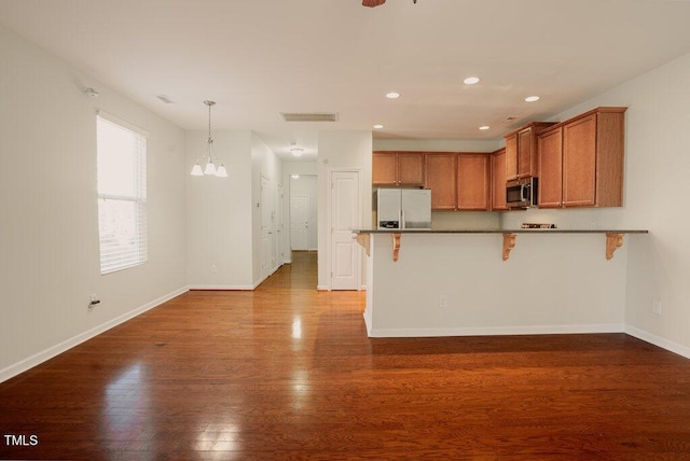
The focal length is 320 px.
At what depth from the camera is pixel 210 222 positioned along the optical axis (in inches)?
215

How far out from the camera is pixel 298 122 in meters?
4.91

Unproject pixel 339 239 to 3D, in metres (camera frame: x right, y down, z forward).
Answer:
(-0.10, 0.16, 5.56)

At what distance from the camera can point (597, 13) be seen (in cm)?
230

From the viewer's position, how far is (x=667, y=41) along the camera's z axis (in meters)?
2.66

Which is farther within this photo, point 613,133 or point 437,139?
point 437,139

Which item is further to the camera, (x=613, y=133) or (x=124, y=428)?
(x=613, y=133)

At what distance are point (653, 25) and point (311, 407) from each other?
149 inches

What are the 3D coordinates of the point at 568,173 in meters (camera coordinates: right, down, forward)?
(2.73, -0.69, 3.90)

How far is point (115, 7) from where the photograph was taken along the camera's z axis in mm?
2230

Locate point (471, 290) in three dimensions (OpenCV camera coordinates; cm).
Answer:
(134, 63, 339)

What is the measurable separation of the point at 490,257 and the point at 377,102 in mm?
2316

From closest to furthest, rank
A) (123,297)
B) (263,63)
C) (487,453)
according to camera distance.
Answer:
(487,453), (263,63), (123,297)

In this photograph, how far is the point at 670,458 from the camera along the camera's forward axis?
65.6 inches

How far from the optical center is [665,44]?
2.71 meters

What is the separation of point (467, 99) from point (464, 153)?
2072 millimetres

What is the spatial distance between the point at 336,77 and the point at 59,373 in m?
3.61

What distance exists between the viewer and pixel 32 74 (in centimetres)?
273

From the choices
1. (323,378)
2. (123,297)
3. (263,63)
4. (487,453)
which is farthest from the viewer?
(123,297)

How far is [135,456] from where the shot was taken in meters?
1.68

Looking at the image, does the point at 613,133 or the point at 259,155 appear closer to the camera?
the point at 613,133

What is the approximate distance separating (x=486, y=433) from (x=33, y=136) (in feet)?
13.5

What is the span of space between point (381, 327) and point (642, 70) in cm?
369
